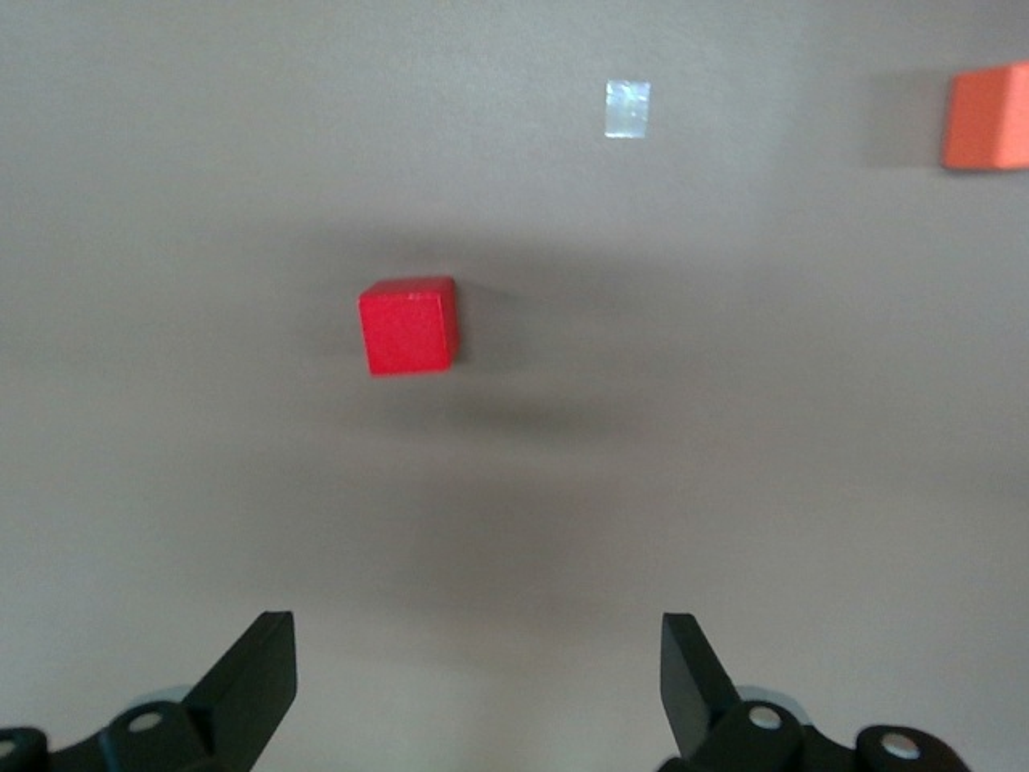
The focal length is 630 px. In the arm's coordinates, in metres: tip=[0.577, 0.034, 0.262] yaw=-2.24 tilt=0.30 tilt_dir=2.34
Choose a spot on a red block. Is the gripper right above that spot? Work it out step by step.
Red block: at (409, 314)
Where the gripper would land: (519, 333)
Offset right in the image ≈ -0.061 m
Offset up in the image ≈ 0.027 m
Image right, in the arm's axes = (cos(yaw), sin(yaw)) = (cos(-2.24), sin(-2.24)) = (-0.620, -0.784)
Image up, in the arm's axes = (-sin(yaw), cos(yaw)) = (0.784, -0.620)
Move = offset right * image right + offset up * image up = -0.061 * (-0.620, -0.784) + 0.027 * (0.784, -0.620) = (0.059, 0.031) m
New position = tip + move = (0.577, 0.034) + (0.059, 0.031) = (0.636, 0.065) m
Distance to move = sqrt(0.059^2 + 0.031^2) = 0.067 m
Lined up (within 0.02 m)? 0.067 >= 0.02, so no
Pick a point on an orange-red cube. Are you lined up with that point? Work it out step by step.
Orange-red cube: at (988, 121)
Where the gripper would land: (519, 333)
Offset right in the image ≈ 0.252 m
Offset up in the image ≈ 0.124 m
Image right, in the arm's axes = (cos(yaw), sin(yaw)) = (cos(-2.24), sin(-2.24)) = (-0.620, -0.784)
Image up, in the arm's axes = (-sin(yaw), cos(yaw)) = (0.784, -0.620)
Move = offset right * image right + offset up * image up = 0.252 * (-0.620, -0.784) + 0.124 * (0.784, -0.620) = (-0.059, -0.274) m
New position = tip + move = (0.577, 0.034) + (-0.059, -0.274) = (0.518, -0.240) m
Distance to move = sqrt((-0.059)^2 + (-0.274)^2) = 0.280 m
Lined up (within 0.02 m)? 0.280 >= 0.02, so no
